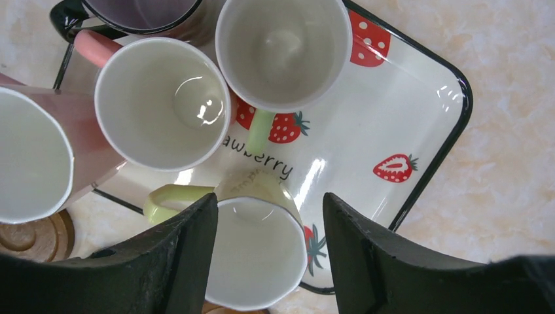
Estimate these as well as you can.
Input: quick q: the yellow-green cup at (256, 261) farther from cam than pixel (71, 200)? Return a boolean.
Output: true
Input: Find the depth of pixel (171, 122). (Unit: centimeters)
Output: Close to 24.6 cm.
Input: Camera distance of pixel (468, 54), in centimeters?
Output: 27.2 cm.
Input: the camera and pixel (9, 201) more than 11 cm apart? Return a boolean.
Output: true
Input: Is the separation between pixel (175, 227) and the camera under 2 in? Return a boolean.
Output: false
